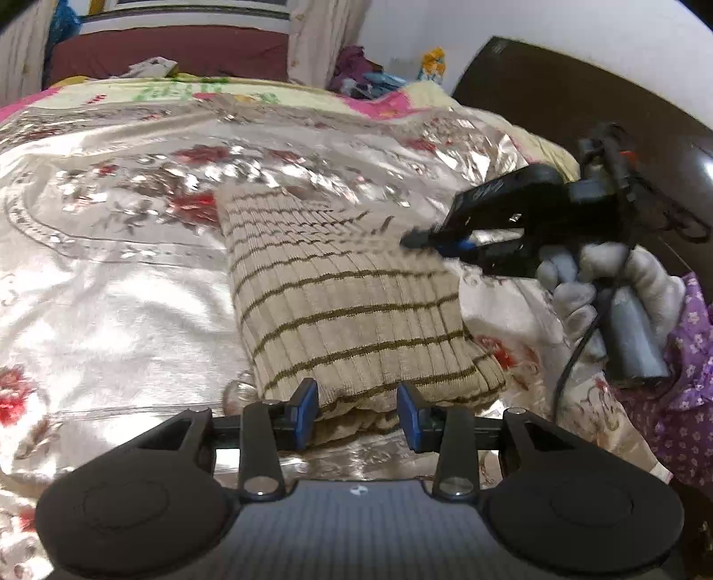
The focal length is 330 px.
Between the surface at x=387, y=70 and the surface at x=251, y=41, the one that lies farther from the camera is the surface at x=387, y=70.
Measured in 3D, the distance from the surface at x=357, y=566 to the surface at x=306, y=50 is 2.19 m.
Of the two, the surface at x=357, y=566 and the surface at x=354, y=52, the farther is the surface at x=354, y=52.
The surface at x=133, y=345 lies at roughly 0.20 m from the camera.
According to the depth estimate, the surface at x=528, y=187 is 0.17 m from the camera.
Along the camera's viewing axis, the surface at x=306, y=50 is 1.52 m out.
